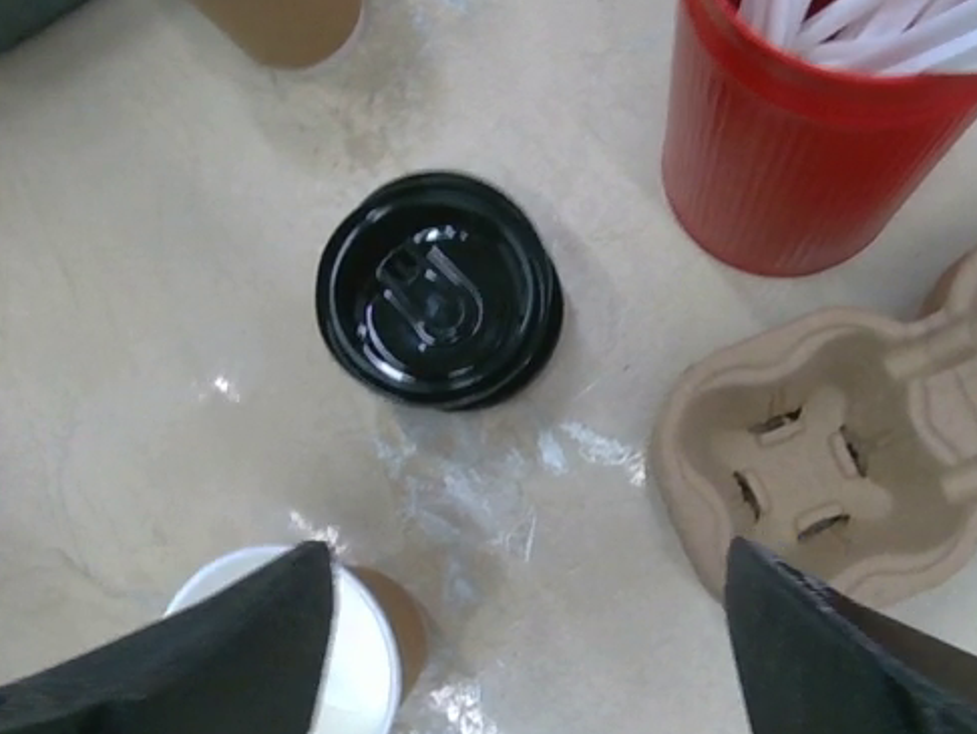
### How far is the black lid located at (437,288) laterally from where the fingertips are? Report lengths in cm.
left by 3.9

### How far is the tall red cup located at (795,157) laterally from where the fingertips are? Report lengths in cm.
right by 8.1

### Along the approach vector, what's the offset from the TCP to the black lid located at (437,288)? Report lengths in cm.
17.7

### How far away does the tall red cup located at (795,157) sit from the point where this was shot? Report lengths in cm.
24.2

